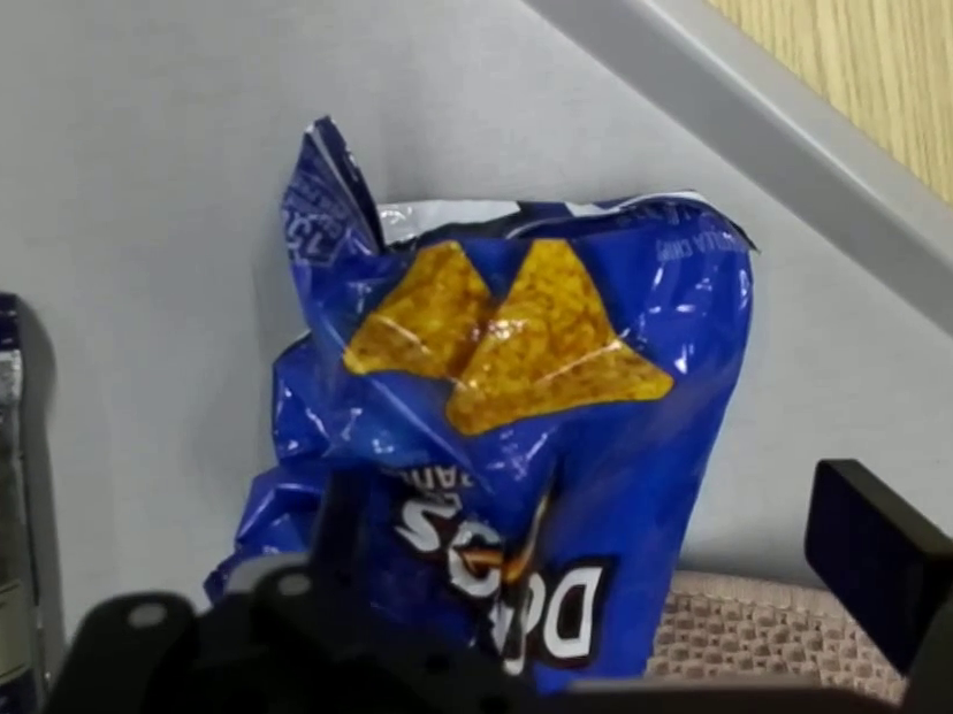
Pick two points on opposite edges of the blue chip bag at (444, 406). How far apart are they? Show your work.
Real size ~ 9.6 cm
Endpoints: (274, 371), (705, 460)
Apparent size = sqrt((705 - 274)**2 + (460 - 371)**2) = 440 px
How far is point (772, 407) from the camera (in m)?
0.232
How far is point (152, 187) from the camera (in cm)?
19.7
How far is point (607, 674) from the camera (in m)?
0.190
